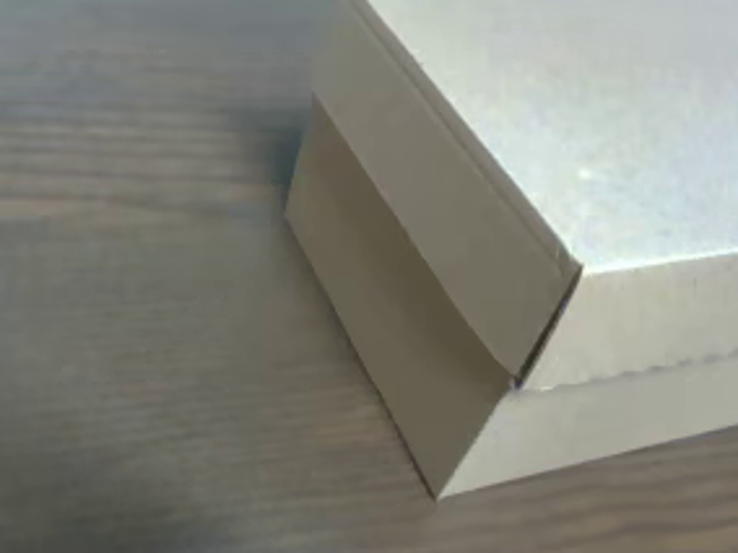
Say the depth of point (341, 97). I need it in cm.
27.2 cm.

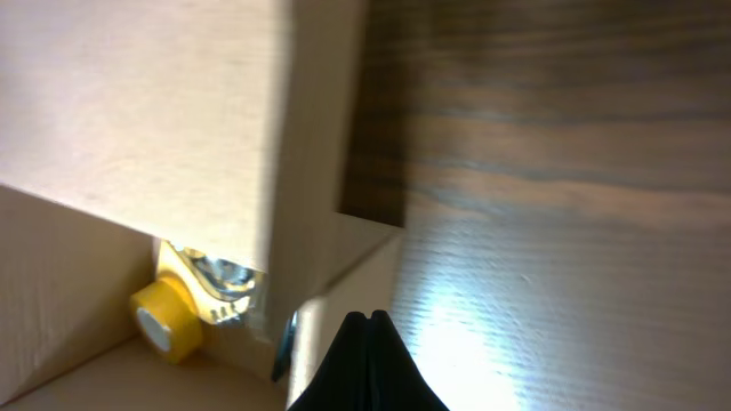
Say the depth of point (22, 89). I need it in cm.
14.1 cm.

